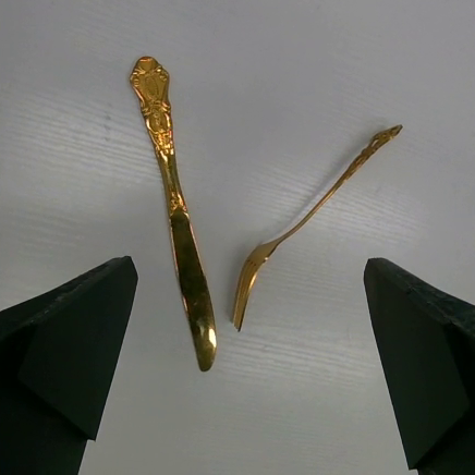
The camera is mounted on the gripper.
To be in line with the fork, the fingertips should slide 0.3 cm to the right.
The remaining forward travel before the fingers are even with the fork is 9.9 cm.
